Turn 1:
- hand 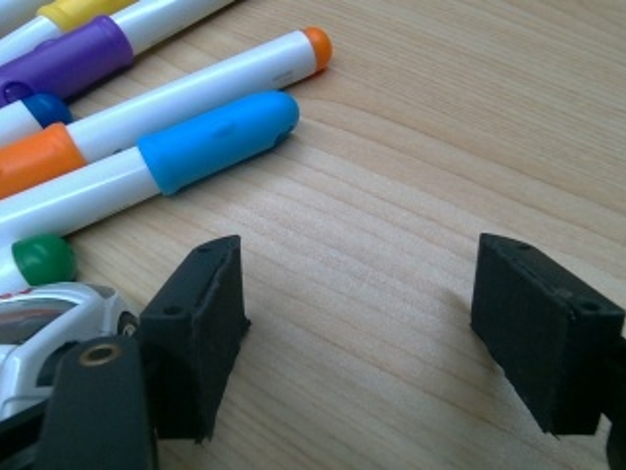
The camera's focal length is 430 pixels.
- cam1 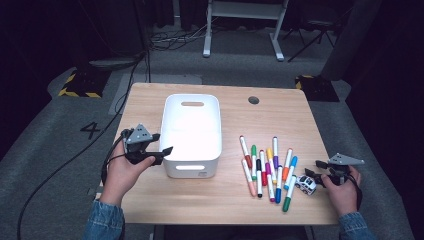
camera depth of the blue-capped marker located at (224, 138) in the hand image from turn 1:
12 cm
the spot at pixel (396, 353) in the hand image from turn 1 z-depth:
10 cm
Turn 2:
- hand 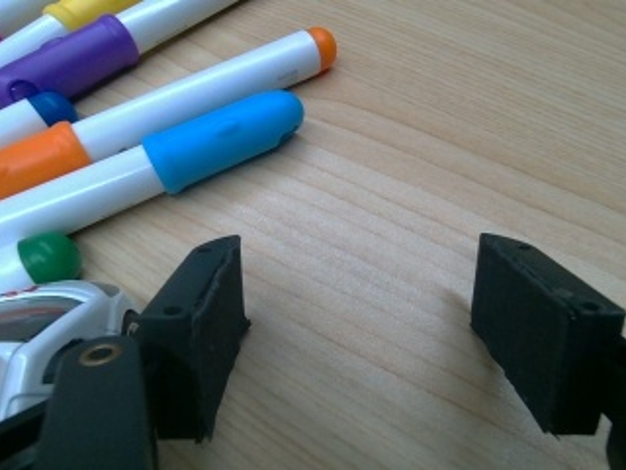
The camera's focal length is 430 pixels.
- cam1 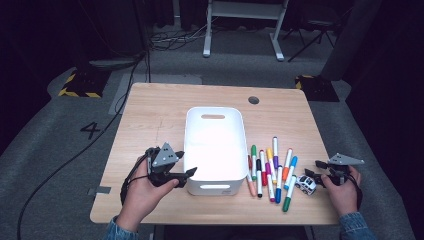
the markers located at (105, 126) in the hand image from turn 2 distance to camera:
12 cm
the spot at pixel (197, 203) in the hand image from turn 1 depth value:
13 cm
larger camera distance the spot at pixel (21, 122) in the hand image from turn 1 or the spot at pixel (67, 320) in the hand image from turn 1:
the spot at pixel (21, 122) in the hand image from turn 1
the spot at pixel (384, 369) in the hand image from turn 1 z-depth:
10 cm
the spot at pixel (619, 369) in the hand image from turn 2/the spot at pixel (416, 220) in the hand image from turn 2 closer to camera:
the spot at pixel (619, 369) in the hand image from turn 2
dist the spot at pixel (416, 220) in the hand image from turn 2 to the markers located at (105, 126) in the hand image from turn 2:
9 cm
